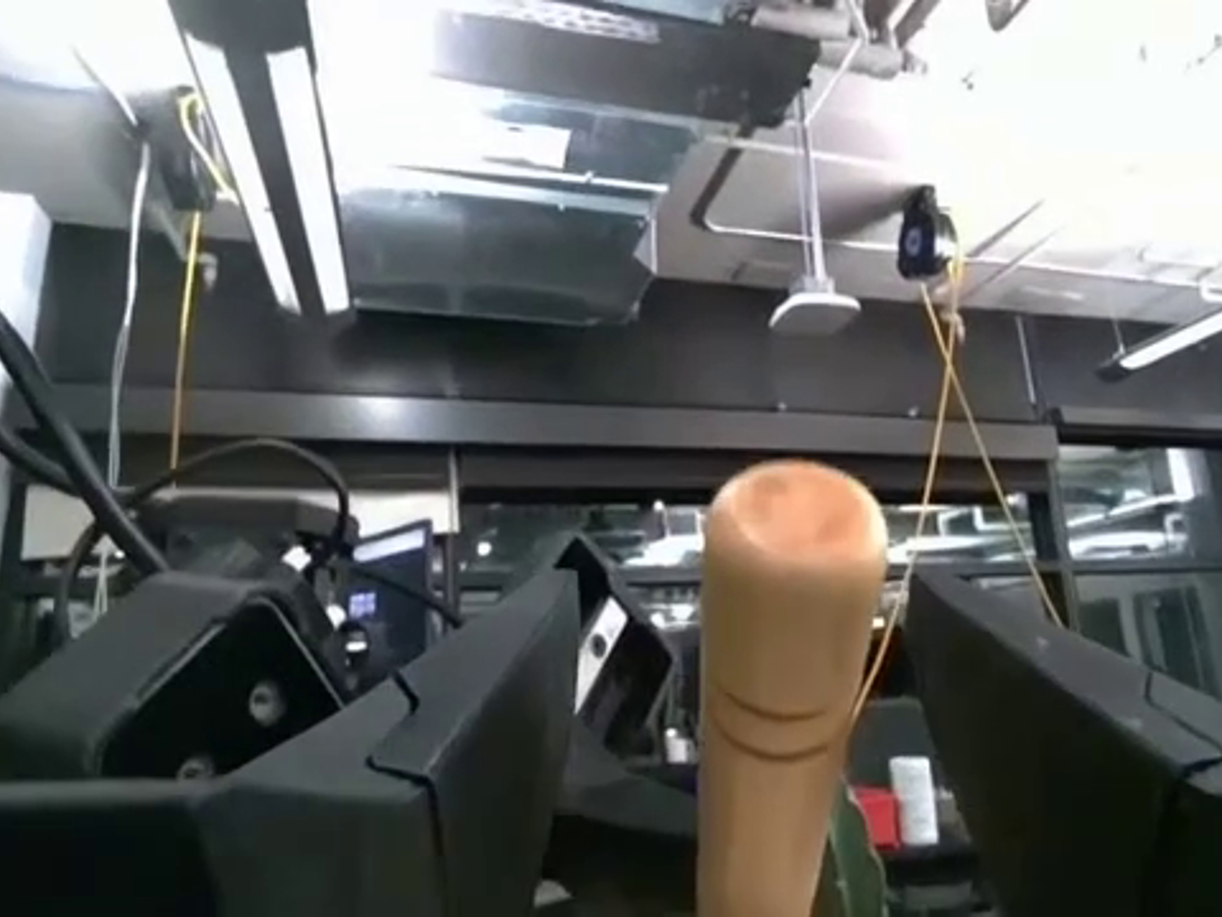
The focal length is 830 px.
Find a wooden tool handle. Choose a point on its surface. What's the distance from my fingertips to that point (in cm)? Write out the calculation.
Where the fingertips would meet: pixel (760, 598), depth: about 10.9 cm
Wooden tool handle: pixel (798, 538), depth: about 7.7 cm
Forward = object depth - fingertip depth = 7.7 - 10.9 = -3.2 cm
Right of the fingertips: about 0.0 cm
Down from the fingertips: about -1.1 cm
Straight-line distance = sqrt(forward^2 + right^2 + down^2) = sqrt((-3.2)^2 + 0.0^2 + (-1.1)^2) = 3.4 cm
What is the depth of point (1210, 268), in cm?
405.0
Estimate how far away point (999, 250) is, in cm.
393.2
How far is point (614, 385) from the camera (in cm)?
366.6
